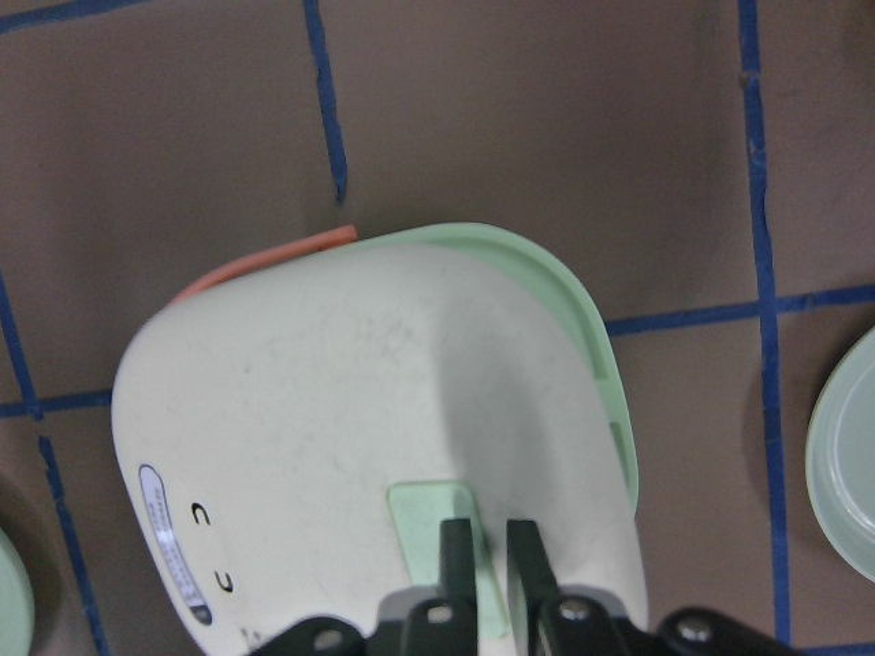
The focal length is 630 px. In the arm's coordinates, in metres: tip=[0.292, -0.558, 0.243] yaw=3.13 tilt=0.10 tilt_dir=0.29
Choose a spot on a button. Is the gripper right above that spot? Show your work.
Button: at (423, 520)
Where the gripper would land: (490, 529)
Gap right in the picture: about -0.020 m
Gap up in the picture: about -0.001 m
Picture right, in the arm's axes = (cos(yaw), sin(yaw)) = (cos(3.13), sin(3.13)) = (-1.000, 0.012)
Picture up, in the arm's axes = (-sin(yaw), cos(yaw)) = (-0.012, -1.000)
Move = gap right * picture right + gap up * picture up = -0.020 * (-1.000, 0.012) + (-0.001) * (-0.012, -1.000) = (0.020, 0.001) m
Goal = tip + move = (0.292, -0.558) + (0.020, 0.001) = (0.312, -0.557) m
Length of the move = sqrt(0.020^2 + 0.001^2) = 0.02002 m
Lined up (within 0.02 m)? 0.02002 >= 0.02, so no
